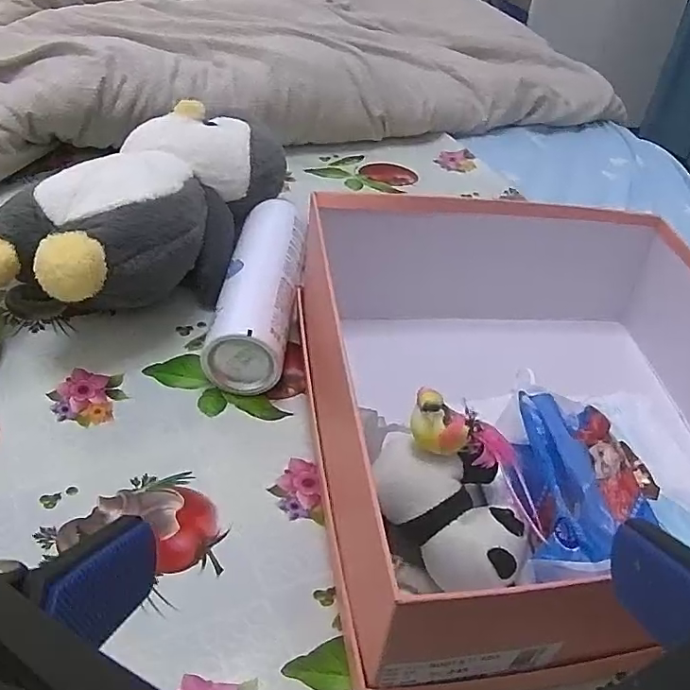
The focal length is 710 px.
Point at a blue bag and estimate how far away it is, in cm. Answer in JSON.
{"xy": [587, 476], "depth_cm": 38.3}
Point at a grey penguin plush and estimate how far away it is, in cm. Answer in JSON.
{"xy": [124, 212], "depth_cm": 48.1}
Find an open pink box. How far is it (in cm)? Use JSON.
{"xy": [464, 632], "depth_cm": 29.2}
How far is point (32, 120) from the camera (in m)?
0.631
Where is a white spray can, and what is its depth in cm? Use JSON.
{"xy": [256, 297], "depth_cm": 51.4}
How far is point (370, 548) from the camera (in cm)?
31.2
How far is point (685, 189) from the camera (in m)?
0.946
